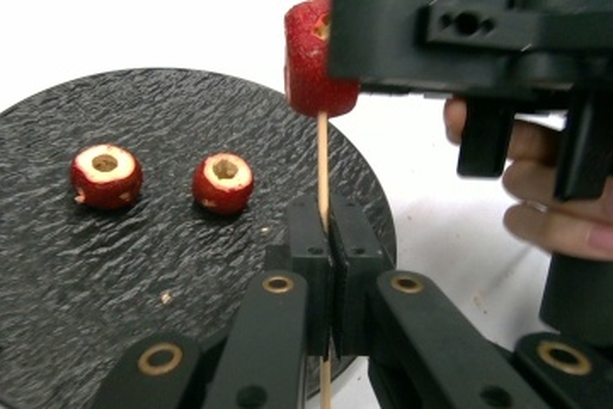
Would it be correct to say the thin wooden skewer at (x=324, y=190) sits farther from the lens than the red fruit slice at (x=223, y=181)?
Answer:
No
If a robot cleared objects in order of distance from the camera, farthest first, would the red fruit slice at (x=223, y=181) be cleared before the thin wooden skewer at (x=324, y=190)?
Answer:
Yes
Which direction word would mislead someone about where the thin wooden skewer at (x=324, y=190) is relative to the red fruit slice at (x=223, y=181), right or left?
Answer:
Left
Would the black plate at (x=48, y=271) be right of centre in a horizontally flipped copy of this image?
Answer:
Yes
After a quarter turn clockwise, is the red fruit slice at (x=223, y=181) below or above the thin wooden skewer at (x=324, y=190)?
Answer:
Above
